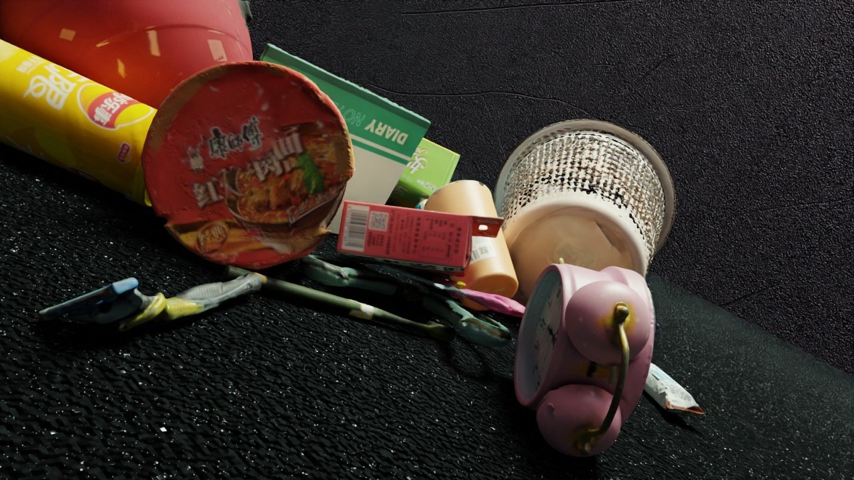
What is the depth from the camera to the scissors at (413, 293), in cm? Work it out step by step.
Edge pixels: (301, 258), (510, 338)
Physical size across the view ≈ 17.8 cm
Size in the image = √((510 - 301)² + (338 - 258)²) = 224 px
Focal length ≈ 610 px
Distance = focal length · physical size / size in the image = 610 · 17.8 / 224 = 48.5 cm
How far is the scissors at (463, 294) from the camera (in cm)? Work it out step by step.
Edge pixels: (393, 271), (525, 309)
Physical size across the view ≈ 11.5 cm
Size in the image = √((525 - 393)² + (309 - 271)²) = 137 px
Distance = focal length · physical size / size in the image = 610 · 11.5 / 137 = 51.2 cm
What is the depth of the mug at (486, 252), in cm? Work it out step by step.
Edge pixels: (457, 180), (505, 296)
Physical size across the view ≈ 12.9 cm
Size in the image = √((505 - 457)² + (296 - 180)²) = 126 px
Distance = focal length · physical size / size in the image = 610 · 12.9 / 126 = 62.5 cm
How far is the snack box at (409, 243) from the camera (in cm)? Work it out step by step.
Edge pixels: (341, 218), (497, 234)
Physical size across the view ≈ 13.4 cm
Size in the image = √((497 - 341)² + (234 - 218)²) = 157 px
Distance = focal length · physical size / size in the image = 610 · 13.4 / 157 = 52.1 cm
